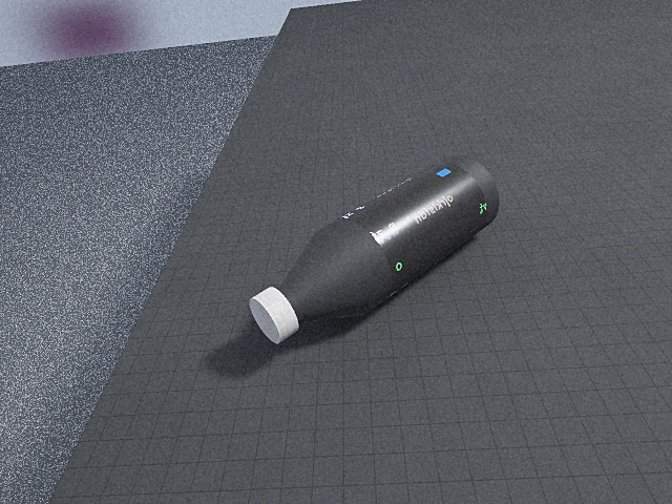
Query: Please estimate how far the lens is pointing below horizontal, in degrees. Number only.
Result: 37
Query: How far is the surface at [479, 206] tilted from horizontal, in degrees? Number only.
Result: 71
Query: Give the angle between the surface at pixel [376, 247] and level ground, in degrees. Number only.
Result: 42
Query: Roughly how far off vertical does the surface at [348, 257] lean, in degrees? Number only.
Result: 49
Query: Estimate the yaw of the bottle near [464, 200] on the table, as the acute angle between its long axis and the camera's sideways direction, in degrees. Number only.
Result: 41
